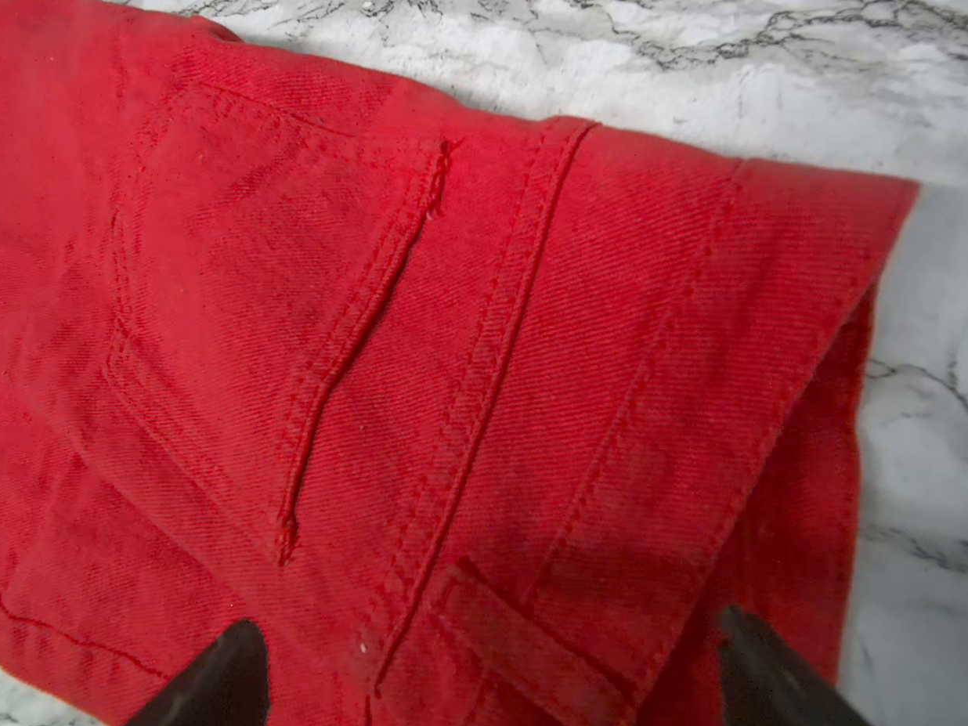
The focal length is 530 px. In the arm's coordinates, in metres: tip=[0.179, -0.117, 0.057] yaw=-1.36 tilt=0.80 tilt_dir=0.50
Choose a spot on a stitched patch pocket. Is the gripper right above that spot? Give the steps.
Stitched patch pocket: pixel (266, 227)
Where the gripper would land: (524, 632)
Offset right in the picture ≈ -0.082 m
Offset up in the picture ≈ 0.104 m
Picture right, in the arm's axes = (cos(yaw), sin(yaw)) = (cos(-1.36), sin(-1.36)) = (0.209, -0.978)
Picture up, in the arm's axes = (-sin(yaw), cos(yaw)) = (0.978, 0.209)
Move = offset right × picture right + offset up × picture up = -0.082 × (0.209, -0.978) + 0.104 × (0.978, 0.209) = (0.085, 0.102) m
New position = tip + move = (0.179, -0.117) + (0.085, 0.102) = (0.264, -0.015) m
Distance to move = √(0.085² + 0.102²) = 0.133 m
Lined up (within 0.02 m)? 0.133 ≥ 0.02, so no
